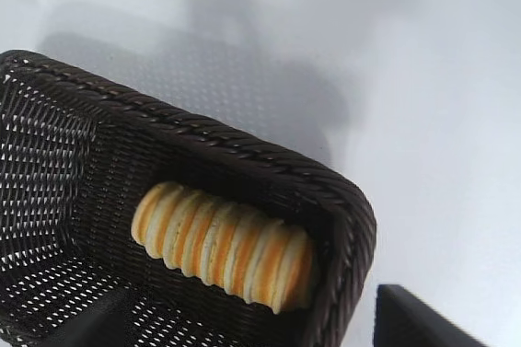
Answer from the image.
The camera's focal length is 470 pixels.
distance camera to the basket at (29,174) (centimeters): 35.2
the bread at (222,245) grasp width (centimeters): 5.9
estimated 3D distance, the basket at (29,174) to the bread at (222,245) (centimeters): 16.2
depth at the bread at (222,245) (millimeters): 299
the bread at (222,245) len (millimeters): 131
